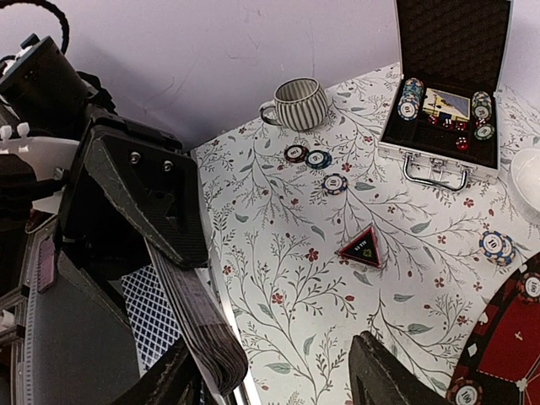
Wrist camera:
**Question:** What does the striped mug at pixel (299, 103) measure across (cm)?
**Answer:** 12.5 centimetres, roughly.

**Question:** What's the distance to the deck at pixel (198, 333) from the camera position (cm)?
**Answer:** Its depth is about 8.0 centimetres.

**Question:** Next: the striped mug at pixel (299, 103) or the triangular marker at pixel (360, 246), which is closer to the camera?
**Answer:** The triangular marker is nearer the lens.

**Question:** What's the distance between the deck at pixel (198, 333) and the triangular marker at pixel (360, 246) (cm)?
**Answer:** Somewhere around 32.8 centimetres.

